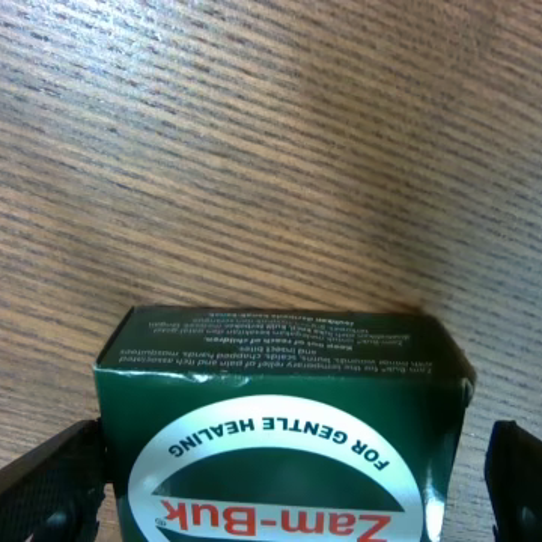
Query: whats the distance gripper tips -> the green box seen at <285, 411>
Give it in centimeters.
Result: 1.7 cm
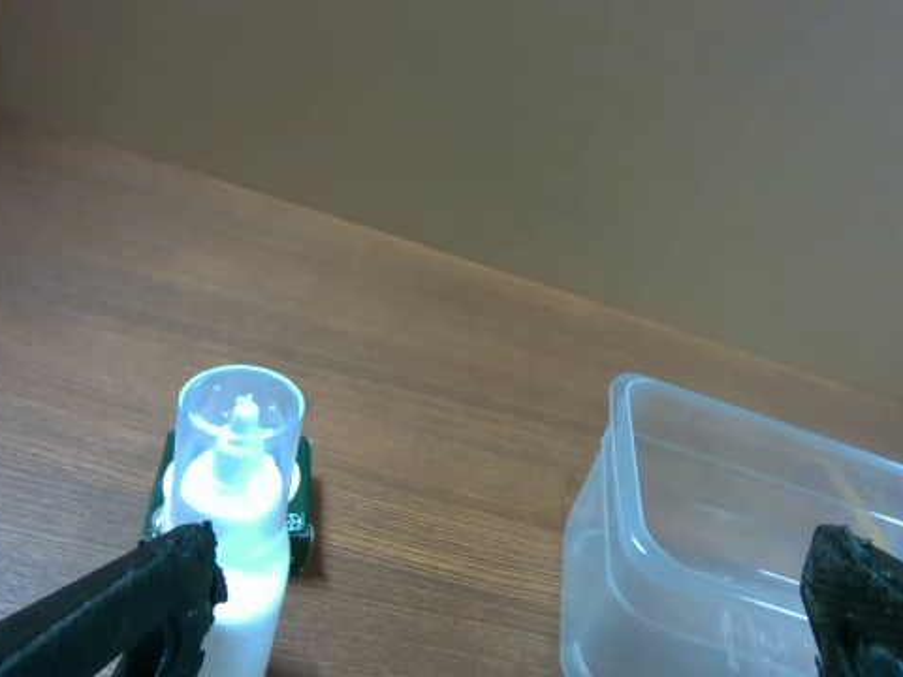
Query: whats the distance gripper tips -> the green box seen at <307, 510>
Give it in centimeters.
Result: 20.0 cm
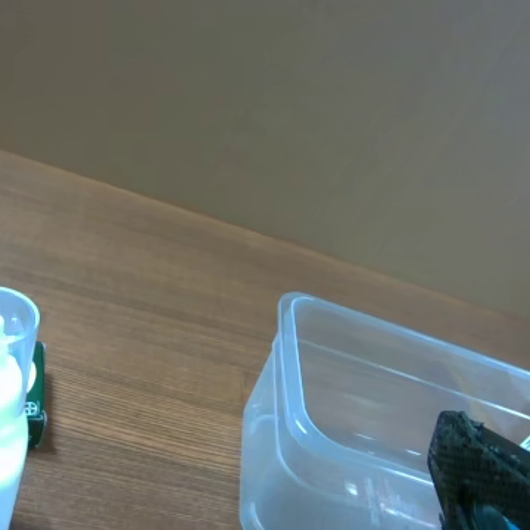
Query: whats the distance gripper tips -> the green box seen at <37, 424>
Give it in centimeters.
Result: 19.6 cm
